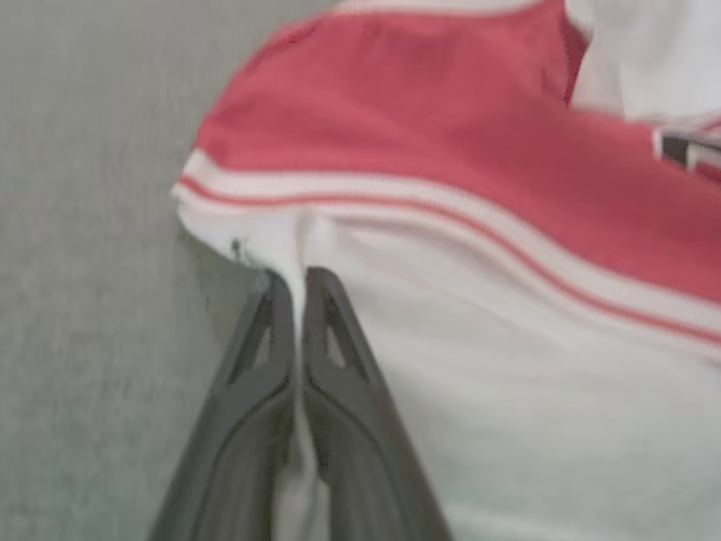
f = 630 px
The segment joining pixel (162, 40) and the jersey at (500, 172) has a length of 143mm.
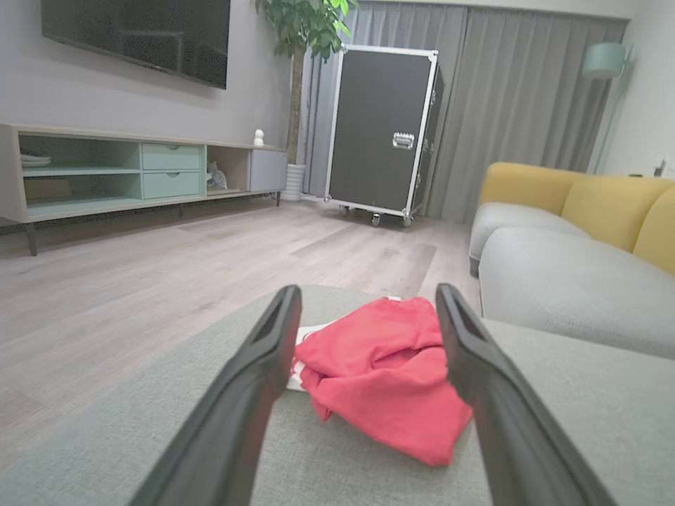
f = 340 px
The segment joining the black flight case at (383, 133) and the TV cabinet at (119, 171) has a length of 1701mm.
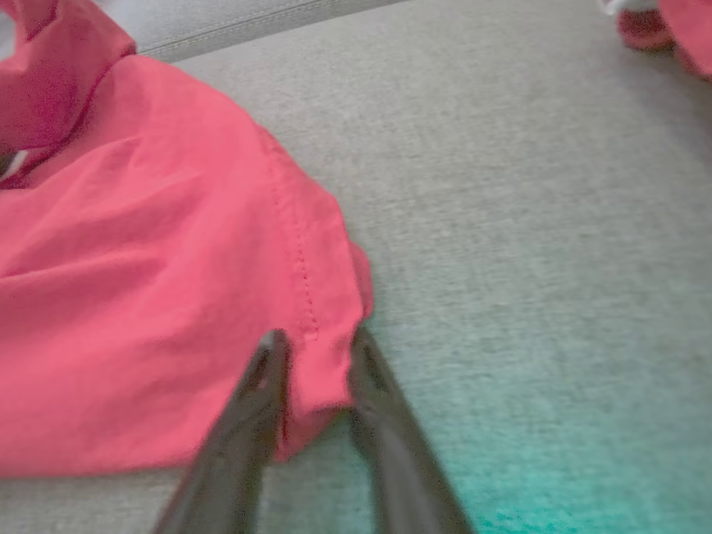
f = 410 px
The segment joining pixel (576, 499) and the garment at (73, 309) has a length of 140mm.
